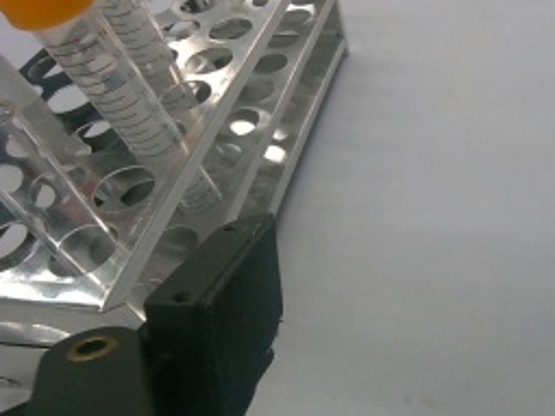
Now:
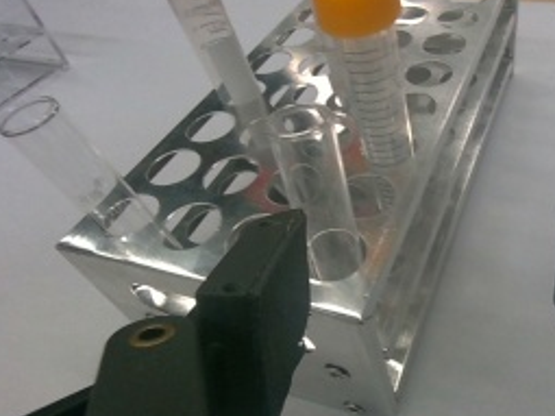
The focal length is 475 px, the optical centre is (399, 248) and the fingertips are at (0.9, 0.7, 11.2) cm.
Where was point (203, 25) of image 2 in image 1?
out of view
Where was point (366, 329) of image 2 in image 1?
[117, 317]
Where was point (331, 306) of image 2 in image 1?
[74, 299]
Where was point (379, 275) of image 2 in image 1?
[129, 263]
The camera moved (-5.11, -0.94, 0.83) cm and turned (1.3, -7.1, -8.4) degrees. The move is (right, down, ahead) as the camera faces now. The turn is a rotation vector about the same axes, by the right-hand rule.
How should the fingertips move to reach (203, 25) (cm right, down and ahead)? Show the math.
In image 1: out of view, so can't triangulate
Estimated depth ≈ 16.1 cm
Right of the camera = (x − centre x) × depth / focal length = (203 − 399) × 16.1 / 475 = -6.6 cm
Down from the camera = (y − centre y) × depth / focal length = (25 − 248) × 16.1 / 475 = -7.6 cm
Offset = (right, down, depth) − fingertips = (-6.6, -7.6, 16.1) − (0.9, 0.7, 11.2) = (-7.5, -8.3, 4.9) cm
Is that point where the fingertips would close? no
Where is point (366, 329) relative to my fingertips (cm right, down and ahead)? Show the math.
In image 1: (117, 317)
Lens distortion: small
With the camera's turn undone = (117, 317) rotated by (-1.3, 7.1, 8.4) degrees = (184, 288)
Parallax in x = 184 − 366 = -182 px
Pixels from centre = 184 − 399 = -215 px
Depth = (focal length × move right − pixels from centre × move ahead) / parallax = (475 × (-5.11) − (-215) × 0.83) / (-182) = (-2427.25 − (-178.45)) / (-182) = -2248.8 / (-182) = 12.4 cm
Right of the camera = (x − centre x) × depth / focal length = (366 − 399) × 12.4 / 475 = -0.9 cm
Down from the camera = (y − centre y) × depth / focal length = (329 − 248) × 12.4 / 475 = 2.1 cm
Offset = (right, down, depth) − fingertips = (-0.9, 2.1, 12.4) − (0.9, 0.7, 11.2) = (-1.8, 1.4, 1.2) cm
Is that point where the fingertips would close? maybe
